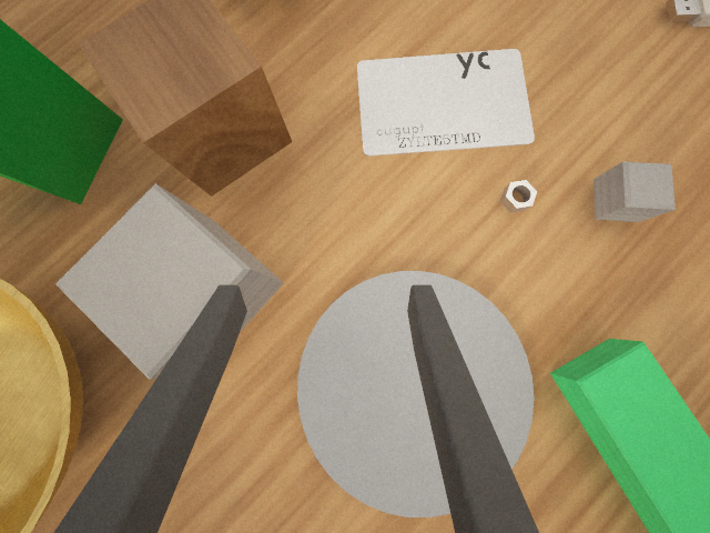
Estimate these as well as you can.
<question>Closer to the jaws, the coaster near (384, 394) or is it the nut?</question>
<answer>The coaster.</answer>
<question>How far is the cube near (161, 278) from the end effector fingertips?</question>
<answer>0.055 m.</answer>
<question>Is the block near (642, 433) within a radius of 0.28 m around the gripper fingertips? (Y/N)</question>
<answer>Y.</answer>
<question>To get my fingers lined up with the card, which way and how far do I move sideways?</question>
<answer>0.055 m right.</answer>
